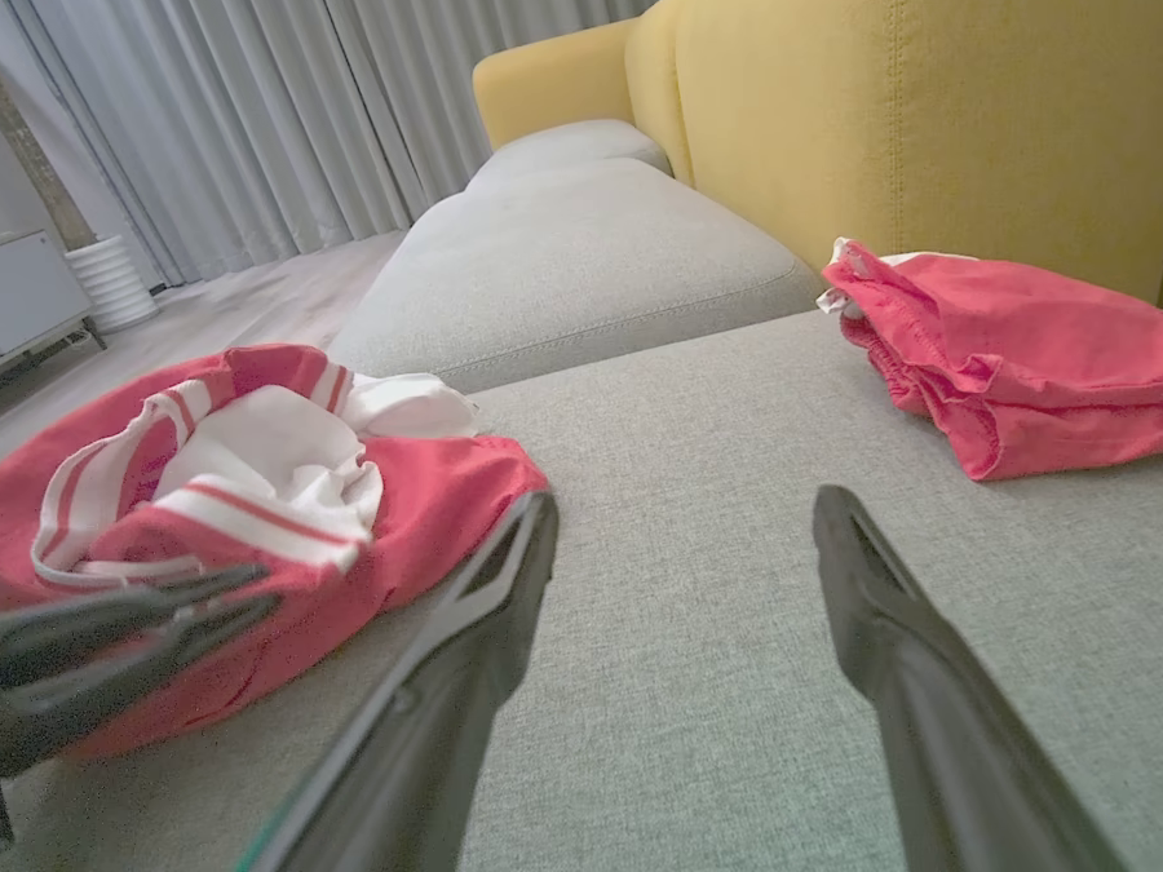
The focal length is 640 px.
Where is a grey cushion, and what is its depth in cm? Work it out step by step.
Pixel: (569, 266)
Opposite edges: (348, 320), (747, 223)
Span in the image = √((747 − 348)² + (320 − 223)²) = 411 px
True span ≈ 49.4 cm
Depth = focal length × true span ÷ span in the image = 640 × 49.4 ÷ 411 = 76.9 cm
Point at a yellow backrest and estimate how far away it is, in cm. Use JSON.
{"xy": [937, 94], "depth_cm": 51.3}
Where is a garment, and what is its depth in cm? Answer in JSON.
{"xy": [1064, 376], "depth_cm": 25.2}
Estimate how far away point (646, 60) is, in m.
1.788
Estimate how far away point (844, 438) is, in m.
0.299
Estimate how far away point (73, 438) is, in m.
0.221
